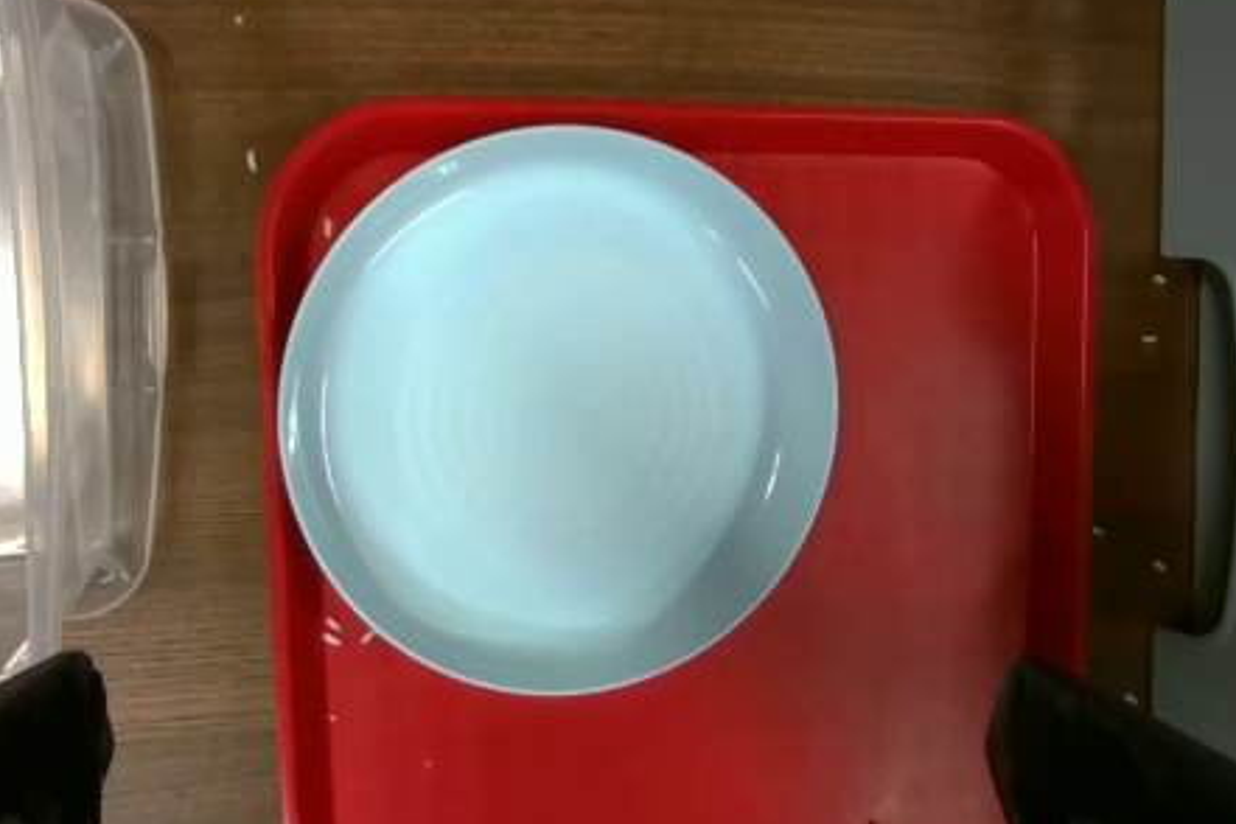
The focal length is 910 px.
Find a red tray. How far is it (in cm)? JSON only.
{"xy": [783, 763], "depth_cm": 34.3}
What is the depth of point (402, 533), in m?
0.30
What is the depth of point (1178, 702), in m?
0.36
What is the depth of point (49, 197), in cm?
18.9
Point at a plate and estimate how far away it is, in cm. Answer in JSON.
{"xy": [559, 421], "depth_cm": 31.4}
